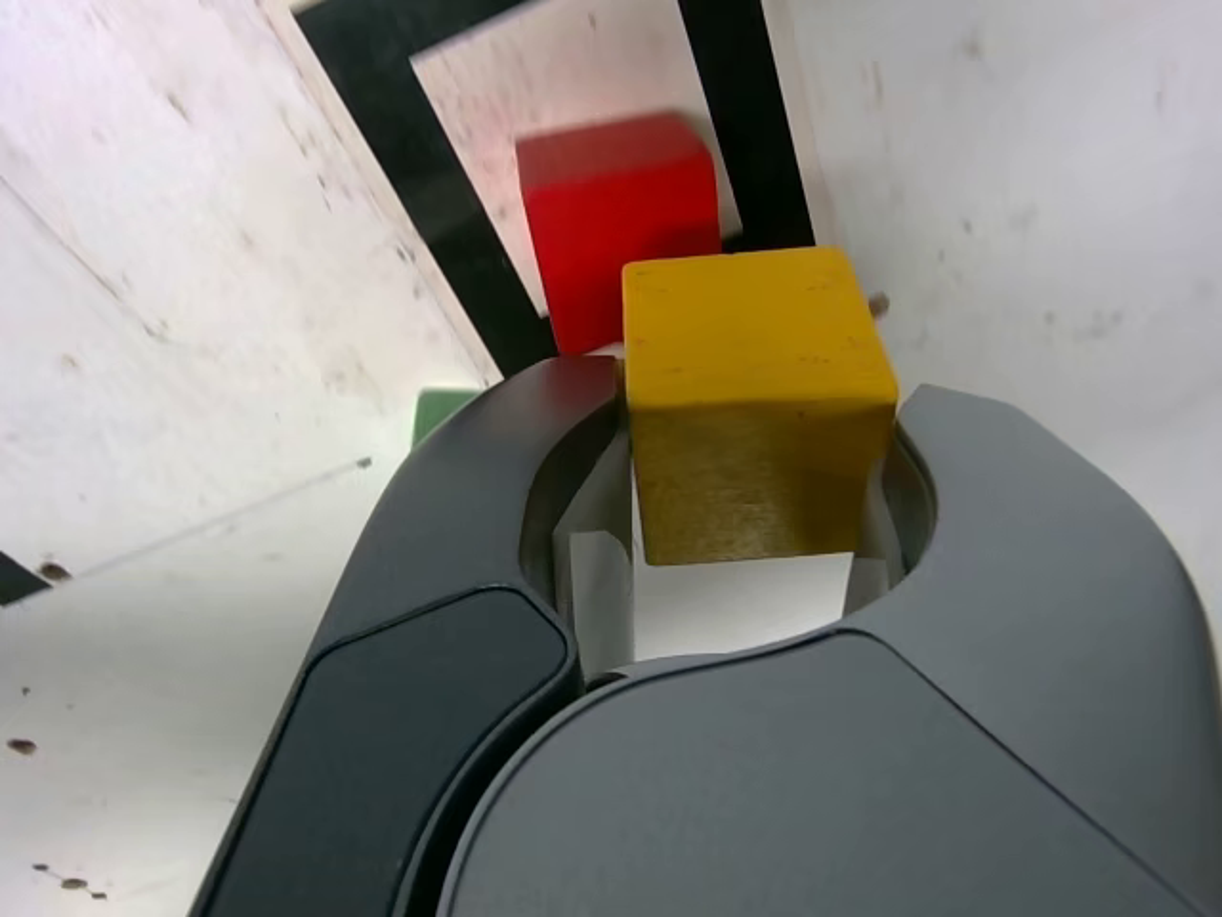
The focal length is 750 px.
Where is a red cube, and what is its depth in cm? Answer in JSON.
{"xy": [617, 191], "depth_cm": 15.4}
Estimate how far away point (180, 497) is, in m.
0.231
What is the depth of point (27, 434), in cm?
21.1
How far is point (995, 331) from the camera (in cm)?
23.4
